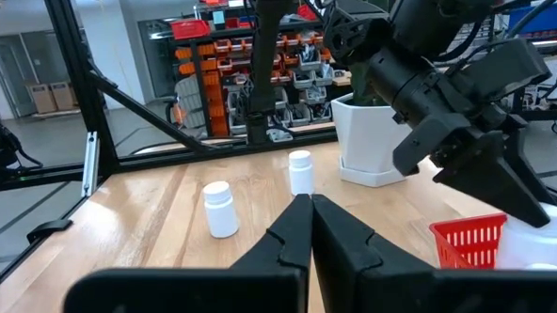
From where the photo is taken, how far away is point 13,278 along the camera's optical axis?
0.39m

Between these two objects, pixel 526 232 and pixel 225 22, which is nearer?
pixel 526 232

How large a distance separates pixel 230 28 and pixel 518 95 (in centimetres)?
275.6

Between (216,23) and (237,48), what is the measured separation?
42.5cm

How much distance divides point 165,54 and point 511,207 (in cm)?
503.2

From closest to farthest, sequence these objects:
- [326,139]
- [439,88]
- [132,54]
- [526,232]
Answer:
1. [526,232]
2. [439,88]
3. [326,139]
4. [132,54]

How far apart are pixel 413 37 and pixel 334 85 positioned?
2.20 meters

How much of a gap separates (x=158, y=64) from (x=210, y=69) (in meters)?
2.39

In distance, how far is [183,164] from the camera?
72.9 centimetres

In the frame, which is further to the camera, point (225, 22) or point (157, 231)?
point (225, 22)

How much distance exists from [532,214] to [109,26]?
211.90 inches

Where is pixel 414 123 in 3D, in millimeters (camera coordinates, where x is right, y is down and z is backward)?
(127, -31, -284)

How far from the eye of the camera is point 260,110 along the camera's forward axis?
2.330ft

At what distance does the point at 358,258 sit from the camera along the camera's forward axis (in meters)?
0.06

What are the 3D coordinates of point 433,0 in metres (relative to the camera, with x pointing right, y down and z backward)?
(0.125, -0.126, -0.243)

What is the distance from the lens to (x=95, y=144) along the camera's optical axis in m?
0.67

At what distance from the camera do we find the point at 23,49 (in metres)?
4.46

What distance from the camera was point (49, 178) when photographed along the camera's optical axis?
0.72 m

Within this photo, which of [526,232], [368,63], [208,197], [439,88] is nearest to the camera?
[526,232]

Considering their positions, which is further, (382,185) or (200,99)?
(200,99)

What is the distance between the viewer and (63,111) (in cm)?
481.1

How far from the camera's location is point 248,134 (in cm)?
74.7

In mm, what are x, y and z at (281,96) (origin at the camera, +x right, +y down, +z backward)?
(26, -506, -2560)
